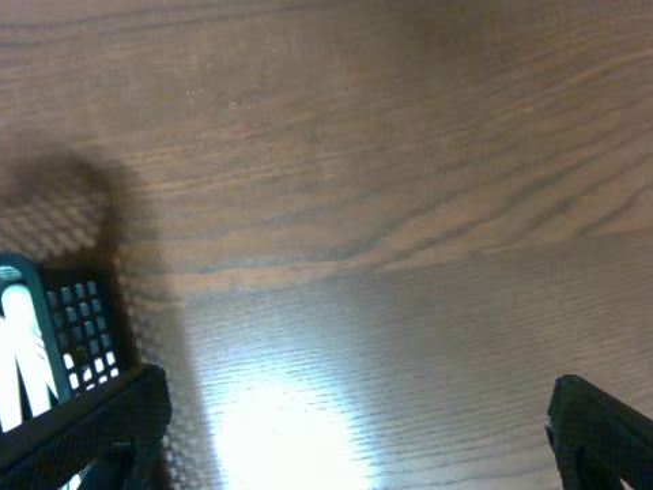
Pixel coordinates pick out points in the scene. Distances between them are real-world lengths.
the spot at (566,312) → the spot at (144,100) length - 33.8 centimetres
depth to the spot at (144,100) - 32.0 centimetres
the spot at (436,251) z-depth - 31.1 centimetres
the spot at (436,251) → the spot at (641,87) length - 18.5 centimetres
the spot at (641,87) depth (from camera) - 29.4 centimetres
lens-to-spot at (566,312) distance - 30.6 centimetres
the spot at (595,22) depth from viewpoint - 29.4 centimetres
